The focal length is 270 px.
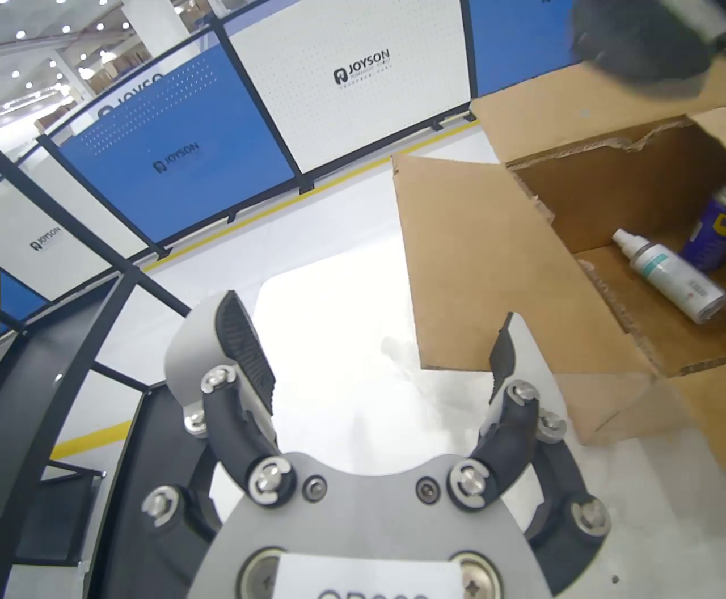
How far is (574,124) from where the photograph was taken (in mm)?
262

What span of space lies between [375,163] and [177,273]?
6.029 ft

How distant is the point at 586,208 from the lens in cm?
30.0

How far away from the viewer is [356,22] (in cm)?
160.7

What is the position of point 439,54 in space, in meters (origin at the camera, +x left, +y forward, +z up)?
(-0.483, 1.804, 1.716)

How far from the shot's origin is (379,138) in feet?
7.013

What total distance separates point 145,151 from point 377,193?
5.631 feet

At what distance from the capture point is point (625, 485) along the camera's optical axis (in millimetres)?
208

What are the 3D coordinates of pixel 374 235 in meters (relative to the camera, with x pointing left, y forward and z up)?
(-0.028, 1.589, 0.381)

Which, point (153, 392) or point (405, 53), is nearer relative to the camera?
point (153, 392)

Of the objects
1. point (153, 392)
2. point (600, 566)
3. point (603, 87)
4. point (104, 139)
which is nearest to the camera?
point (600, 566)

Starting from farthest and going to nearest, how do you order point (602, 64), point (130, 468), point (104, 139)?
1. point (104, 139)
2. point (130, 468)
3. point (602, 64)

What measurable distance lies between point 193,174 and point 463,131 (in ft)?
6.940

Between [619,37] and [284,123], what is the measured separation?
2320 millimetres

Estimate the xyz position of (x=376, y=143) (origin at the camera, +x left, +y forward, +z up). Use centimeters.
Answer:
(-4.9, 215.7, 126.4)

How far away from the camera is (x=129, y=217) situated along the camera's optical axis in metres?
2.154

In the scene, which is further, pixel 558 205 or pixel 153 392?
pixel 153 392

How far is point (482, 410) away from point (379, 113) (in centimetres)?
230.1

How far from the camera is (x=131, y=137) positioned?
5.833 feet

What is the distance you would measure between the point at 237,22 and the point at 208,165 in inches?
36.93

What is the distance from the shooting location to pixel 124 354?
5.489 feet

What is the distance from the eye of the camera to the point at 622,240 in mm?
319

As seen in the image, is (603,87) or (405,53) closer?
(603,87)
